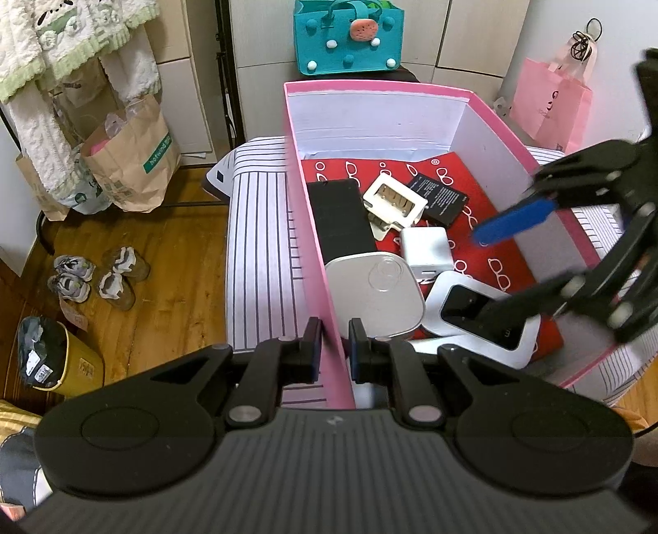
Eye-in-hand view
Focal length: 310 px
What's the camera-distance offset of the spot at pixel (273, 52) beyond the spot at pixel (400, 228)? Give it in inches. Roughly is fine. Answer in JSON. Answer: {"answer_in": 22}
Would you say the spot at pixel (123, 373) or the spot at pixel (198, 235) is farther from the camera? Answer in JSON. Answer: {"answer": "spot at pixel (198, 235)"}
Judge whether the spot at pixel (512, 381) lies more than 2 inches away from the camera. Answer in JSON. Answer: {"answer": true}
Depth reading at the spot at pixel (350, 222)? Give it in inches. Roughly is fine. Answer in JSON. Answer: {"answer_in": 10}
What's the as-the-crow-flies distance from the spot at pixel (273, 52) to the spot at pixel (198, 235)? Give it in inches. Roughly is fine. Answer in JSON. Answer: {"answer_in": 28}
